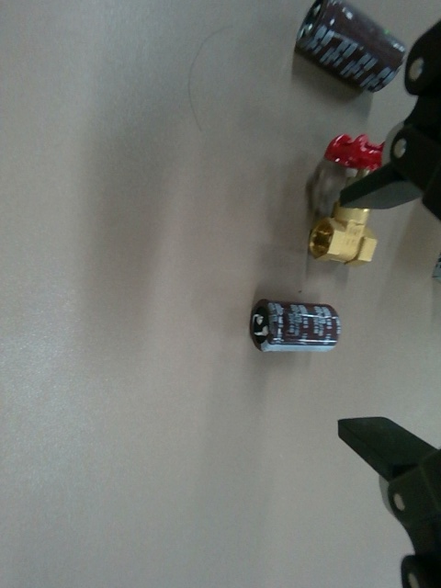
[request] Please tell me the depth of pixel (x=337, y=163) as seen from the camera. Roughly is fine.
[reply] roughly 22 centimetres
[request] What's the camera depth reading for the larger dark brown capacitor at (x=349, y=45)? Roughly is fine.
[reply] roughly 21 centimetres
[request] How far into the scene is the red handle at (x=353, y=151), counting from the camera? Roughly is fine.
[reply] roughly 20 centimetres
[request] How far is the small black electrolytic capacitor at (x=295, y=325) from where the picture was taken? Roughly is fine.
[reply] roughly 20 centimetres
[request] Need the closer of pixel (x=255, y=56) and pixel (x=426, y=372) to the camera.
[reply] pixel (x=255, y=56)
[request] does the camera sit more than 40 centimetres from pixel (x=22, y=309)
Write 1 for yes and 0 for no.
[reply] 0
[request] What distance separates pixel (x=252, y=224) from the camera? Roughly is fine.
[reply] roughly 22 centimetres
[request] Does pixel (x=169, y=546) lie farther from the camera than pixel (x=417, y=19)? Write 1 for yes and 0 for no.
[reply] 0
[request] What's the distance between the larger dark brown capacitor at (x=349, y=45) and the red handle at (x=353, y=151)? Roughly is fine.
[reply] roughly 7 centimetres
